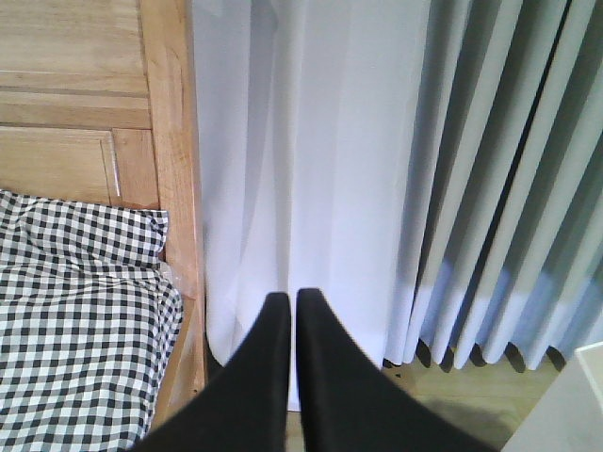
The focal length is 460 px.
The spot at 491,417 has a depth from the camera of 120.5 cm.
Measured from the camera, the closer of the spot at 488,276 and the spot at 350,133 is the spot at 350,133.
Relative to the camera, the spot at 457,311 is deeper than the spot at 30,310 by 55.7 cm.
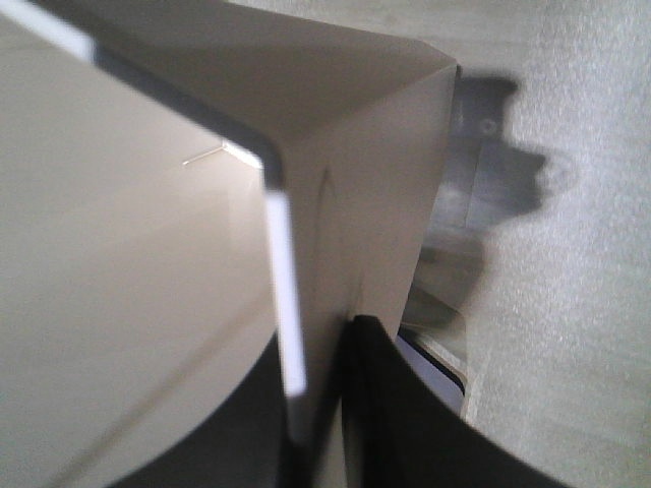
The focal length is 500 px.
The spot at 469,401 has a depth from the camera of 80.5 cm.
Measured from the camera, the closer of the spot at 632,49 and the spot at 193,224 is the spot at 193,224.
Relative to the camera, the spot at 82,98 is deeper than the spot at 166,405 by 12.5 cm.
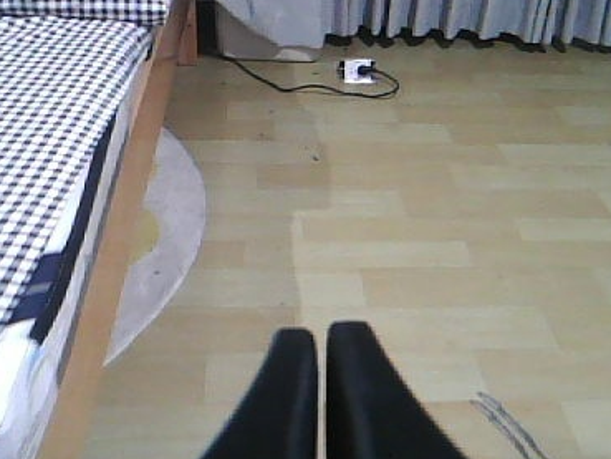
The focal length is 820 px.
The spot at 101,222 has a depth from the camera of 109.3 cm.
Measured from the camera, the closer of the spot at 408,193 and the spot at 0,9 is the spot at 0,9.
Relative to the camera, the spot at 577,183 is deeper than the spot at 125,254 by 81.8 cm.
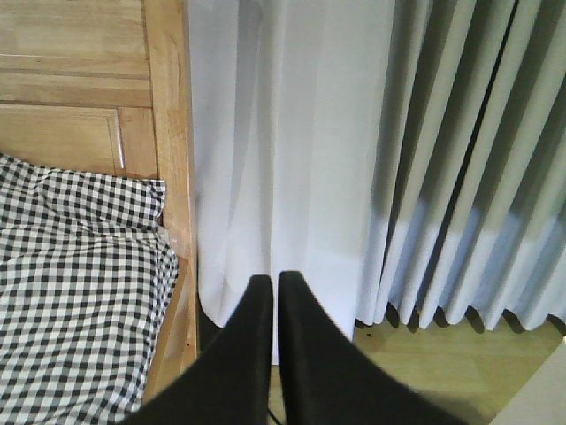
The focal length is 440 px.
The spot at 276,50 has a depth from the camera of 82.4 cm.
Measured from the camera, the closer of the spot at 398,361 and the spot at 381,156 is the spot at 381,156.
